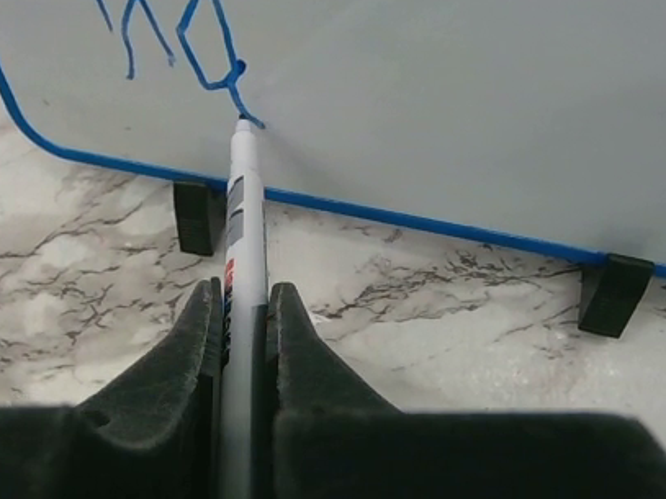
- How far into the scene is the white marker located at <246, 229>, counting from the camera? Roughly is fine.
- Close to 155 mm.
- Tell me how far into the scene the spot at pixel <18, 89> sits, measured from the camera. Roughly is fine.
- It's 223 mm away.
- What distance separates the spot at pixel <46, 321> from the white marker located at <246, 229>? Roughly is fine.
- ~133 mm
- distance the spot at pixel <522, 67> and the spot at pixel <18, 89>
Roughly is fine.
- Around 174 mm, point to point.
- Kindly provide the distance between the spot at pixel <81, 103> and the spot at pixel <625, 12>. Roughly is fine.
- My estimate is 173 mm.
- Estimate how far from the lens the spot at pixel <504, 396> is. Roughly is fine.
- 220 mm from the camera.
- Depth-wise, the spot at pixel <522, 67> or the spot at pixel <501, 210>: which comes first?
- The spot at pixel <522, 67>.
